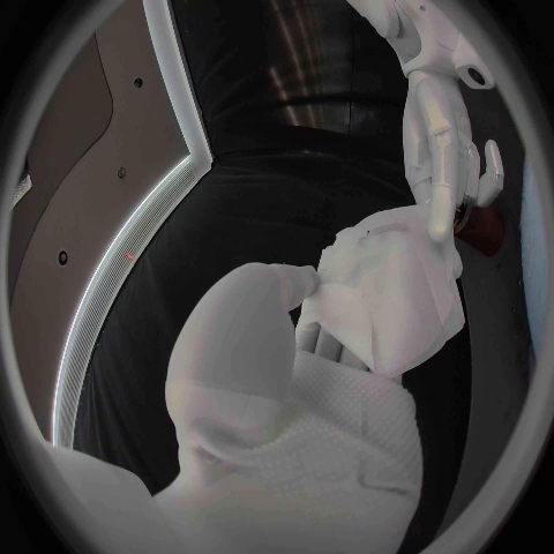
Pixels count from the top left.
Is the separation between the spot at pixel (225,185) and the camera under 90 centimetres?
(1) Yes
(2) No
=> 2
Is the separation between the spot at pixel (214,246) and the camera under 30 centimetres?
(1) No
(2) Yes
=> 1
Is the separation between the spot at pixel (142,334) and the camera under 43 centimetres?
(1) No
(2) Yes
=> 1
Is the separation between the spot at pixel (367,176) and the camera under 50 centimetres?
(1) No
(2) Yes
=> 1
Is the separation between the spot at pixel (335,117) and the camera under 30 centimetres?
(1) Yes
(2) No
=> 2
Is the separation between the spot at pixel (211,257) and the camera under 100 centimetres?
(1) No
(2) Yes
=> 2
